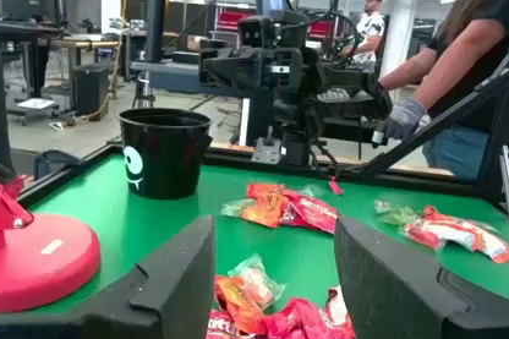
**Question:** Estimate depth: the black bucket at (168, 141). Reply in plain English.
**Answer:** In this image, the depth of the black bucket at (168, 141) is roughly 561 mm.

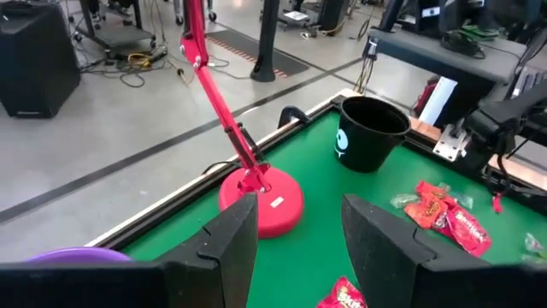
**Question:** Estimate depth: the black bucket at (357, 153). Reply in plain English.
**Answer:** In this image, the depth of the black bucket at (357, 153) is roughly 566 mm.

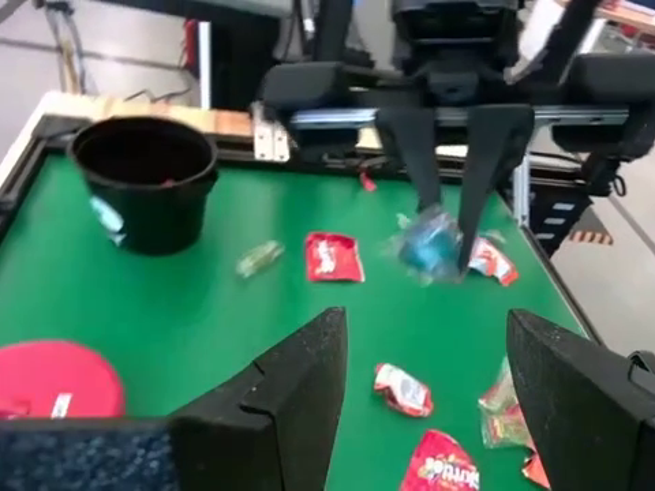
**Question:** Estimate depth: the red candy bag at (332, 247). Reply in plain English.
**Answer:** In this image, the depth of the red candy bag at (332, 247) is roughly 608 mm.

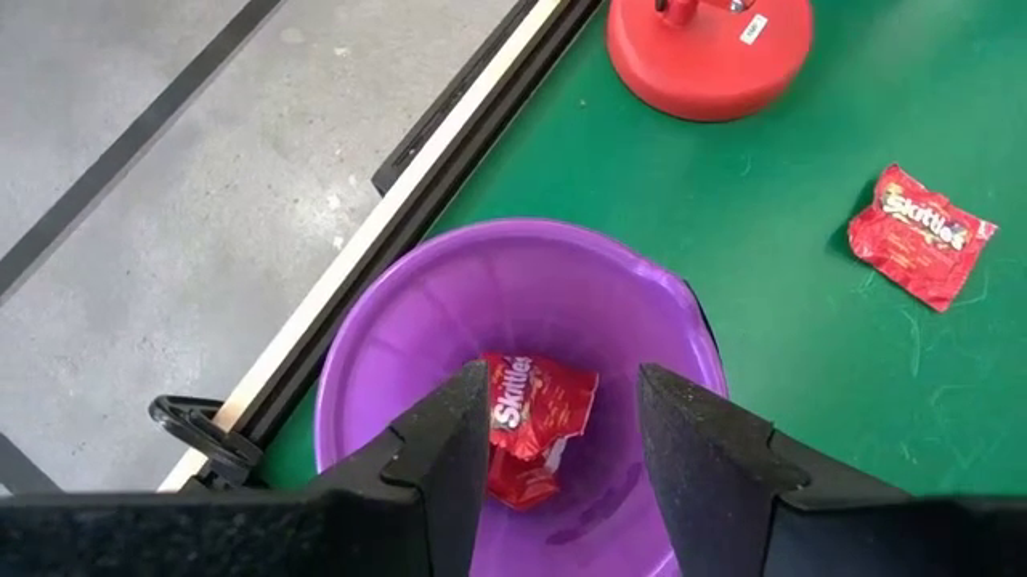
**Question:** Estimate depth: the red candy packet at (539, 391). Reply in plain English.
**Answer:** In this image, the depth of the red candy packet at (539, 391) is roughly 299 mm.

